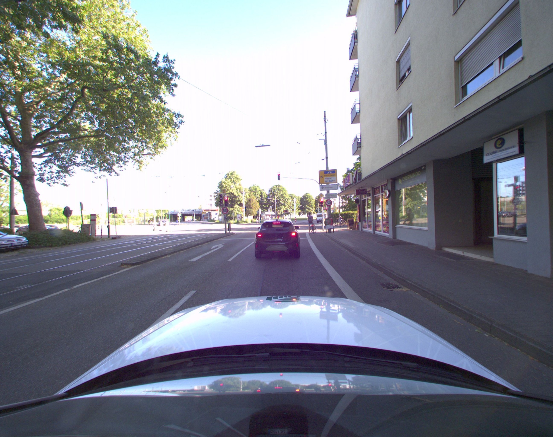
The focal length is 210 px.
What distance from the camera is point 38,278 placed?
548 centimetres

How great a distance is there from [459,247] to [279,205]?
71.0 m

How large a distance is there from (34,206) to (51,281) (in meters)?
15.3

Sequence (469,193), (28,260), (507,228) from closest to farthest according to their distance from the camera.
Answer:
1. (507,228)
2. (469,193)
3. (28,260)

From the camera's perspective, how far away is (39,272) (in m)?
6.32

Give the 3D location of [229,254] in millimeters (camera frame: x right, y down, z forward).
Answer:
(-2124, 1527, 8632)

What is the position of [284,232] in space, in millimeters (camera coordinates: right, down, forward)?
(138, 548, 7367)

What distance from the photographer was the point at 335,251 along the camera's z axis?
8.80m

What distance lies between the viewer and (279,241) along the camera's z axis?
731 cm

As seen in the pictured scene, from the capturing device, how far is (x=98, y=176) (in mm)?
20771

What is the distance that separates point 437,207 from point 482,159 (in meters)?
2.35

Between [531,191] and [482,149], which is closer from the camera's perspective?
[531,191]

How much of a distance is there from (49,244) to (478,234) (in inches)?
904

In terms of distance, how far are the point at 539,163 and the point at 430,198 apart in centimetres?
354

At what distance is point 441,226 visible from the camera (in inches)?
289

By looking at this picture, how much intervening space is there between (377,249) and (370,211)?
6.79 m

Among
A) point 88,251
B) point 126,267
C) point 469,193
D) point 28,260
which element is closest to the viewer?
point 126,267

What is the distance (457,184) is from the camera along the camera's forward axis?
728 cm

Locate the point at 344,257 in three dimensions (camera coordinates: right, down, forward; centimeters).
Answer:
(234, 144, 761)

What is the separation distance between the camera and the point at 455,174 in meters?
7.27

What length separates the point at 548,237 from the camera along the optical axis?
4.00 meters

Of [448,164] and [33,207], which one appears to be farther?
[33,207]

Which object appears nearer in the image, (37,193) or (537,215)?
(537,215)
